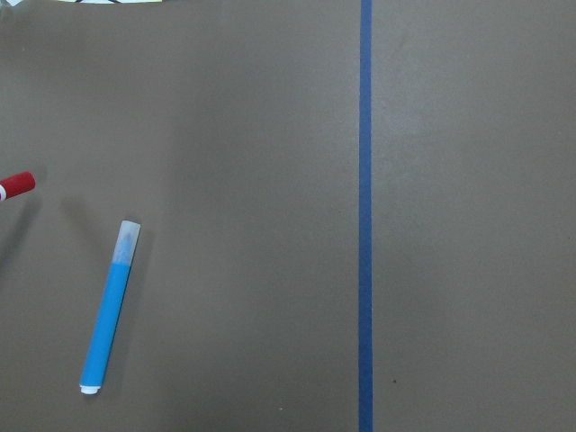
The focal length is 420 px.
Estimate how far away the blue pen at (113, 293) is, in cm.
31.3
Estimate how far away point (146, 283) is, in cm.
33.7
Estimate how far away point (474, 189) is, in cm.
33.5
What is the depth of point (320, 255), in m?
0.331
